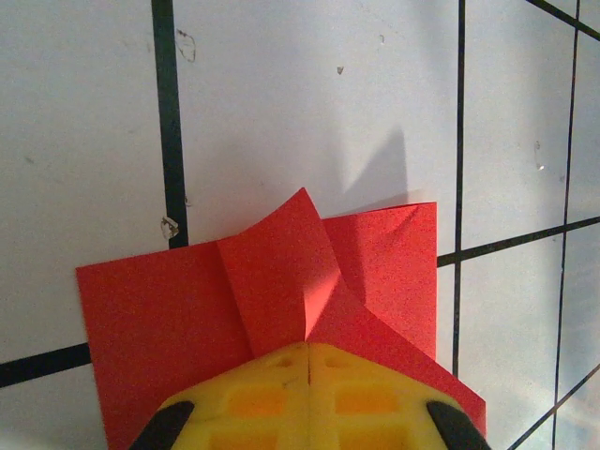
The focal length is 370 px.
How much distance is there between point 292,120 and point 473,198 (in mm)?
84

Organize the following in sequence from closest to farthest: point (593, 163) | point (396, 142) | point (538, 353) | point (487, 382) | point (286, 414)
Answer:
point (286, 414)
point (396, 142)
point (487, 382)
point (538, 353)
point (593, 163)

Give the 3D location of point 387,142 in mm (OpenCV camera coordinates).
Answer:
(26, -25, 107)

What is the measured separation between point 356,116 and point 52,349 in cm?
8.5

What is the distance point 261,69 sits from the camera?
0.081 metres

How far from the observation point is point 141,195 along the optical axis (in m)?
0.069

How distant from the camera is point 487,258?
0.480ft

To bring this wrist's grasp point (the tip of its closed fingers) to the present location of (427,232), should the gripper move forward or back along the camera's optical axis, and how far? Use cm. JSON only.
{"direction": "forward", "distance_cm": 2.5}

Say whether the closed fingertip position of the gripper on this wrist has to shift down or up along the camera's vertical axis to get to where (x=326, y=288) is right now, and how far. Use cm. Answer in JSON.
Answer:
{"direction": "up", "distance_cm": 1.9}

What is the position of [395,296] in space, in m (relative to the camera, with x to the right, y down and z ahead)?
(0.029, 0.021, 0.112)

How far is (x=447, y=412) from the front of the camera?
0.200 feet

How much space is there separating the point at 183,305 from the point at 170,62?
4.7 cm

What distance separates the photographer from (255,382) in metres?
0.072

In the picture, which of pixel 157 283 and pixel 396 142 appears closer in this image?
pixel 157 283

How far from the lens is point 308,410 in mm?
62

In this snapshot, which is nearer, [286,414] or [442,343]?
[286,414]

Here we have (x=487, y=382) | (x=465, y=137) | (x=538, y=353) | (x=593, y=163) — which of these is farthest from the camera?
(x=593, y=163)

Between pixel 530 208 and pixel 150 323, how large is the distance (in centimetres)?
16.5

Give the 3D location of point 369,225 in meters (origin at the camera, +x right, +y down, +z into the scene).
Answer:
(0.020, 0.000, 0.104)

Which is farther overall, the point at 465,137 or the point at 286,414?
the point at 465,137

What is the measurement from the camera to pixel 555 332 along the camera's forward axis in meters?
0.194

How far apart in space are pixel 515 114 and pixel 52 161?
0.528 feet

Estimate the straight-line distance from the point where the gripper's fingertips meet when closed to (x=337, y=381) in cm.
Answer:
2.3

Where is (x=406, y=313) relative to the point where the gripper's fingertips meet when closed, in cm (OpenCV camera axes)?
(3.2, -0.7, 2.2)

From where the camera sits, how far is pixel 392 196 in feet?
0.361

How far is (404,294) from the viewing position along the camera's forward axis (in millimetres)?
114
